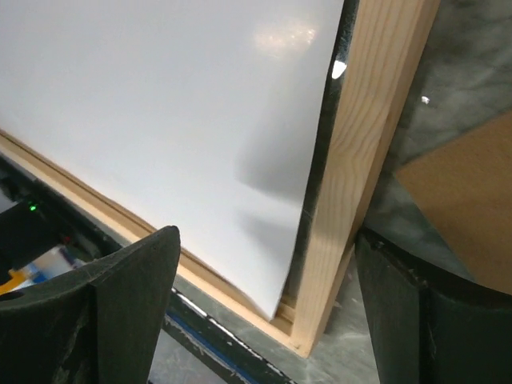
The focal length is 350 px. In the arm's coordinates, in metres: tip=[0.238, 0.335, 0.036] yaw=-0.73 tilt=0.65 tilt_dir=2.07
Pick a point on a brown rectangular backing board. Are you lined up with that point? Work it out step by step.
Brown rectangular backing board: pixel (510, 188)
Going straight down, the gripper lands at: (293, 209)
Offset right in the image ≈ 0.076 m
Offset up in the image ≈ 0.041 m
Image right, in the arm's axes = (cos(yaw), sin(yaw)) = (cos(-0.73), sin(-0.73)) = (0.745, -0.667)
Image up, in the arm's axes = (-sin(yaw), cos(yaw)) = (0.667, 0.745)
Move = offset right · image right + offset up · image up = 0.076 · (0.745, -0.667) + 0.041 · (0.667, 0.745) = (0.084, -0.020) m
Goal = tip + move = (0.238, 0.335) + (0.084, -0.020) = (0.322, 0.315) m
Distance to move = √(0.084² + (-0.020)²) = 0.086 m
Lined up (within 0.02 m)? 0.086 ≥ 0.02, so no
